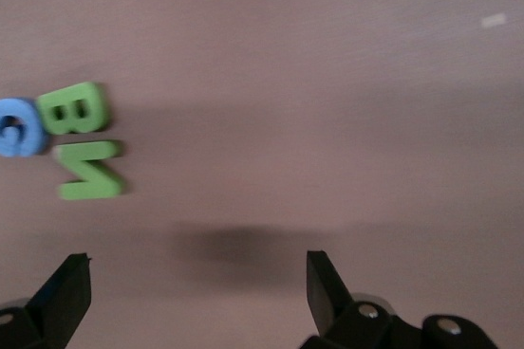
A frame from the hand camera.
### Left or right: where is the green letter at [82, 156] relative to the jaws?
left

### If the hand keeps moving straight where it points, how far until the fingertips are level with the green letter at [82, 156]?
about 25 millimetres

### Vertically, in the tool's frame, how far is it from the tool tip's line to the green letter at [82, 156]?
up by 41 millimetres

